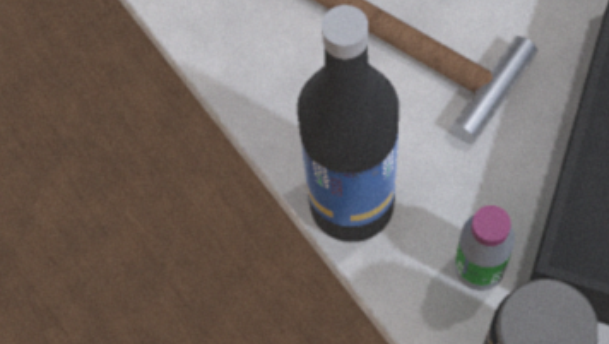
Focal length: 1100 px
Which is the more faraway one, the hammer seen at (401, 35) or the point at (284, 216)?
point at (284, 216)
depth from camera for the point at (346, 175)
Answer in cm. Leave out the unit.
83.4
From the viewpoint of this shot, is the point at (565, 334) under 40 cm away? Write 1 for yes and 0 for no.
0
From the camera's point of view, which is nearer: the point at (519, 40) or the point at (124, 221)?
point at (519, 40)
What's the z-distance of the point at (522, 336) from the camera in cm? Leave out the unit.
78.1
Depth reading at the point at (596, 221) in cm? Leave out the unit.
96.0
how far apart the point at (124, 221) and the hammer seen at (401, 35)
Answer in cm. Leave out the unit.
108.7
